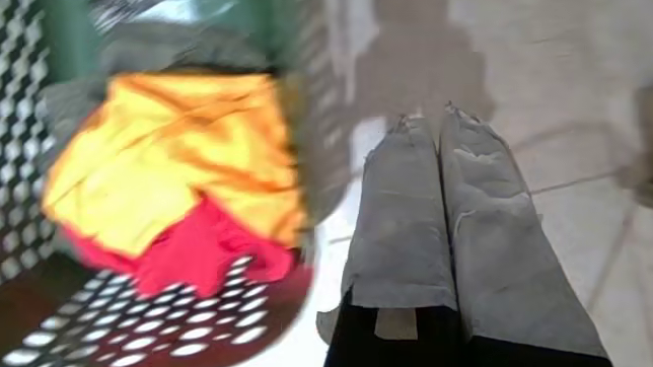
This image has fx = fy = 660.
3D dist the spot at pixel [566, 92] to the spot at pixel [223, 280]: 0.451 metres
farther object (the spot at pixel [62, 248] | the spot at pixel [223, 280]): the spot at pixel [62, 248]
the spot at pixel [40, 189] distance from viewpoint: 0.638 metres
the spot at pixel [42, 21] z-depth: 0.678 metres
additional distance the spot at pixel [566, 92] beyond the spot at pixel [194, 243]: 0.218 metres
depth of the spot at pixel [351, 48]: 0.723 metres
